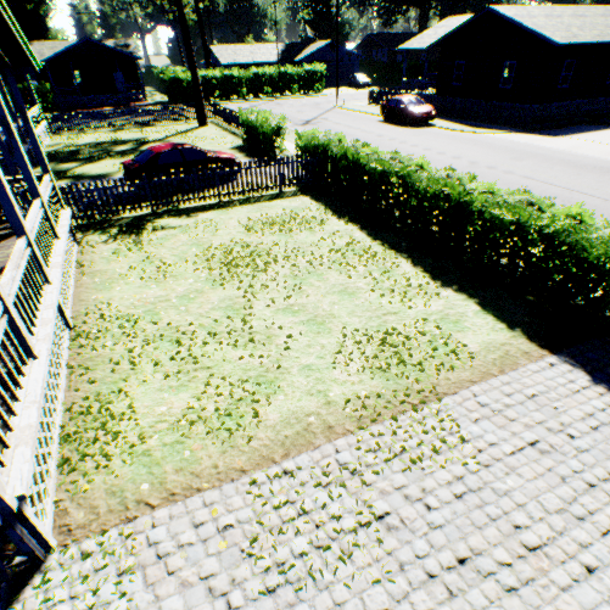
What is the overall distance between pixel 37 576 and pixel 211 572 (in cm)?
192

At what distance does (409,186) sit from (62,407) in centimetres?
1070

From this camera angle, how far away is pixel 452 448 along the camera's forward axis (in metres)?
5.33

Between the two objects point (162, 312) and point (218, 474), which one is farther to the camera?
point (162, 312)

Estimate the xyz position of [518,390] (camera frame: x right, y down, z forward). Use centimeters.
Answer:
(347, 141, 625)

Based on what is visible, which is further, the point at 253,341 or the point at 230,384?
the point at 253,341

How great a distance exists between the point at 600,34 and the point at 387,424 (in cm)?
3415

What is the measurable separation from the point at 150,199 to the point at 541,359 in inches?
516

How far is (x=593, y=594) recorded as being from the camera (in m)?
3.76

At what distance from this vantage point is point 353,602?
379 cm

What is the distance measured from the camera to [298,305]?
28.6 ft

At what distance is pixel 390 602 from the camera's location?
377 centimetres

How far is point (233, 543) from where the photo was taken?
433cm

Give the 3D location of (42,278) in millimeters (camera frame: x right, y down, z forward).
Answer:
(-4965, -478, 7431)

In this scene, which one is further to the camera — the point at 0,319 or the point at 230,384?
the point at 230,384

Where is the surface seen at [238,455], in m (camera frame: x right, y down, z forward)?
(-0.94, 2.14, 5.36)

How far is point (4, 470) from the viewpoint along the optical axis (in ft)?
13.1

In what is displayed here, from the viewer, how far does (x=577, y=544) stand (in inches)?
165

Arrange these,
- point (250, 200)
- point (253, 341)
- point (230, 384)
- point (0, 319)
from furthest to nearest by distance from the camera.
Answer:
1. point (250, 200)
2. point (253, 341)
3. point (230, 384)
4. point (0, 319)

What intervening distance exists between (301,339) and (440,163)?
50.0ft

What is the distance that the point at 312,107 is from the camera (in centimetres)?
4025

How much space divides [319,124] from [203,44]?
122 feet

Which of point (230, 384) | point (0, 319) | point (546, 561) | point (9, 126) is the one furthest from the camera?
point (9, 126)
